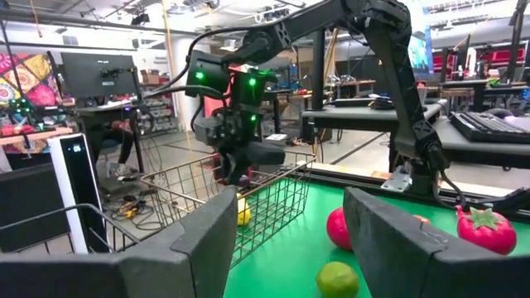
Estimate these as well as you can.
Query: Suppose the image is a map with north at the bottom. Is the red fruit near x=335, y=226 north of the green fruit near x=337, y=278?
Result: no
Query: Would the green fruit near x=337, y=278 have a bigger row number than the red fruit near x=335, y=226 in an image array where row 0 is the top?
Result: yes
